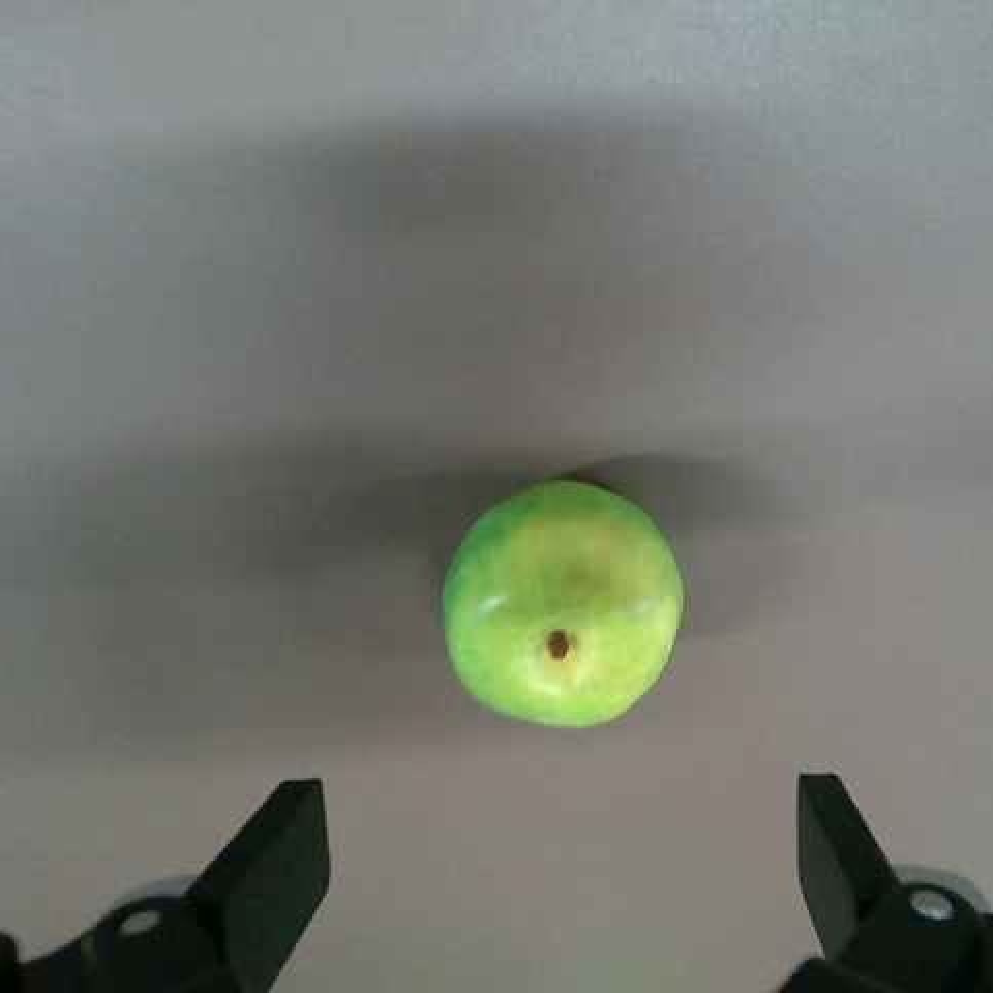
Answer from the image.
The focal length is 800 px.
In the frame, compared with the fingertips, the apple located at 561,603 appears higher.
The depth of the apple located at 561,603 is 26 cm.
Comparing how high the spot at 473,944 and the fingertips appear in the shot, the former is lower.
